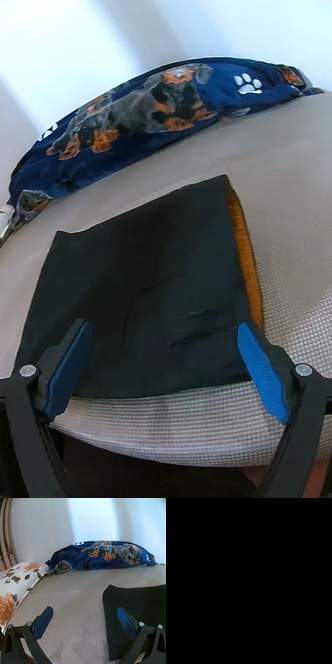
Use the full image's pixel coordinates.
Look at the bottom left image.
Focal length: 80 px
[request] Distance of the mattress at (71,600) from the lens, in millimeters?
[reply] 308 millimeters
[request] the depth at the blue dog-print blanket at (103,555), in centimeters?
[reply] 47.1 centimeters
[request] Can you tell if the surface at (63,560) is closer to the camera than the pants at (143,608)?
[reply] No
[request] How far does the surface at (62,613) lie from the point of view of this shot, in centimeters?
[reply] 25.5 centimeters
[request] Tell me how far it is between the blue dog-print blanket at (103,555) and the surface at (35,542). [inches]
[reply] 24.9 inches
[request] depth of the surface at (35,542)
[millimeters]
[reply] 591 millimeters
